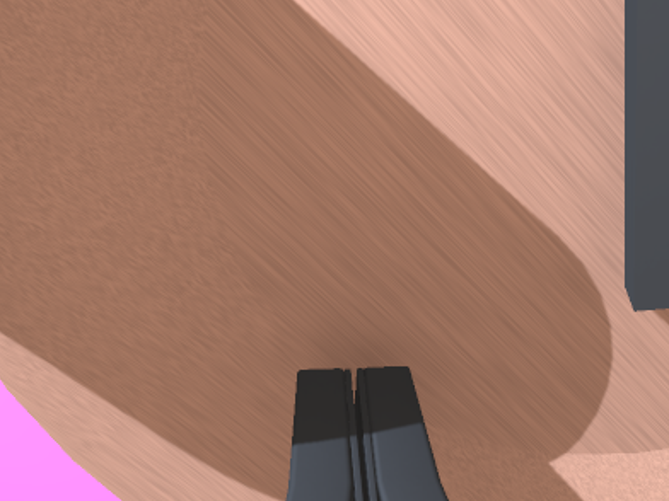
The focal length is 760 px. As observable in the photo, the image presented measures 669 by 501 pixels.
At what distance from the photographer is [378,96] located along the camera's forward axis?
11.5 cm

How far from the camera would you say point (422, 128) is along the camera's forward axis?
0.116 m

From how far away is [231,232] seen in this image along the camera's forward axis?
0.129 meters

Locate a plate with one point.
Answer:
[354, 207]

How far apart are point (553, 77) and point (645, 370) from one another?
0.181 ft

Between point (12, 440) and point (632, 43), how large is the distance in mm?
147

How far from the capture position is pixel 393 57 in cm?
11.2

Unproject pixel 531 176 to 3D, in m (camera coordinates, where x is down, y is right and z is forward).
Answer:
(-0.011, 0.030, 0.118)

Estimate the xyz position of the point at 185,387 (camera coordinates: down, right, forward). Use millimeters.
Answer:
(25, -28, 138)

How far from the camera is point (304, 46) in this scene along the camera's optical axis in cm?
11.2

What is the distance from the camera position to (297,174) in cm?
12.2

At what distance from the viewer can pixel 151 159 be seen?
0.121 m

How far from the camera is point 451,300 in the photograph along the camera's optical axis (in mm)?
131
